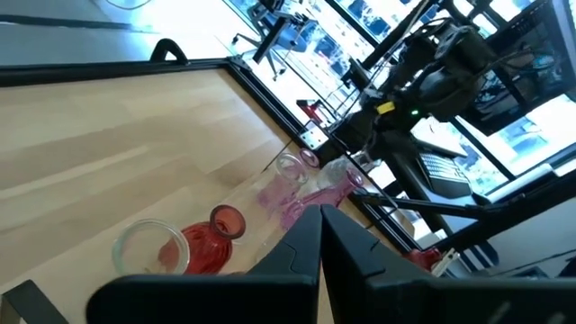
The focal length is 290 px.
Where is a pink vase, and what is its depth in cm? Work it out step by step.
Position in the image: (330, 196)
Endpoints: (280, 225), (361, 177)
Apparent size = √((361 − 280)² + (225 − 177)²) = 94 px
Real size ≈ 15.6 cm
Distance from the camera = focal length × real size ÷ apparent size = 290 × 15.6 ÷ 94 = 48.1 cm
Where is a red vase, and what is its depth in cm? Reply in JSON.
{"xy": [209, 235], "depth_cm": 28.6}
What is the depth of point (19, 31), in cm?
148.3
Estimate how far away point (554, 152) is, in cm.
285.3
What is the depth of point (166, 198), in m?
0.429
